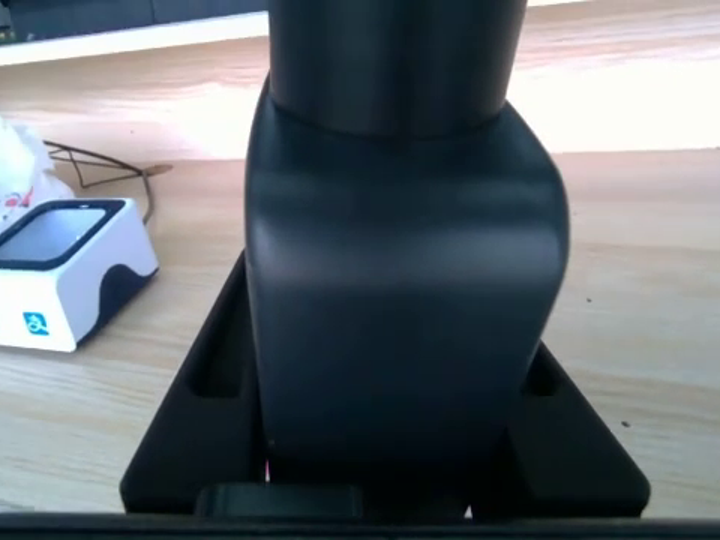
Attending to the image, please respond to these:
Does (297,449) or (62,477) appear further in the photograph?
(62,477)

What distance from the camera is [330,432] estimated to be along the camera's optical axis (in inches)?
2.80

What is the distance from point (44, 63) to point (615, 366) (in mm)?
770

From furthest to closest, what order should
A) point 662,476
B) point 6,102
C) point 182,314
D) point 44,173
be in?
point 6,102 → point 44,173 → point 182,314 → point 662,476

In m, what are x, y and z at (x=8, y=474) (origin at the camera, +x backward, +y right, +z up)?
(-0.247, -0.186, -0.109)

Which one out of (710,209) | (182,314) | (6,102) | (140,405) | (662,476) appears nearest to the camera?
(662,476)

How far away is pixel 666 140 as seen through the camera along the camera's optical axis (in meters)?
0.532

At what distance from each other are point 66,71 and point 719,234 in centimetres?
76.5

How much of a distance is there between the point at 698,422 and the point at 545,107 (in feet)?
1.244

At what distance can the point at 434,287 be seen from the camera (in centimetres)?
5.6

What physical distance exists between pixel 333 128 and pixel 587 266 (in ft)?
1.153

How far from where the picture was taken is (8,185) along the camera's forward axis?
435 mm

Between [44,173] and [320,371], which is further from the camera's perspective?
[44,173]

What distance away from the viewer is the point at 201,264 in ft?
1.393

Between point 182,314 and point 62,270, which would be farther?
point 182,314

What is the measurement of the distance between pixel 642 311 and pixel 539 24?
0.317 m

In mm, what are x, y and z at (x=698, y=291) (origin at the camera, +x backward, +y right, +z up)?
(-336, 216, -14)

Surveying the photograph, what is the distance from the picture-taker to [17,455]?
257mm

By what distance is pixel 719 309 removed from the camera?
31.9cm

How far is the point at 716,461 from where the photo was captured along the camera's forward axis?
0.764ft

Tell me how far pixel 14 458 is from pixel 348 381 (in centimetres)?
28.1

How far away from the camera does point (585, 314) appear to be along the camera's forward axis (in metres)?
0.325

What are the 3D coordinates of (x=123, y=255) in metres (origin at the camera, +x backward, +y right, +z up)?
(-0.368, -0.182, 0.011)
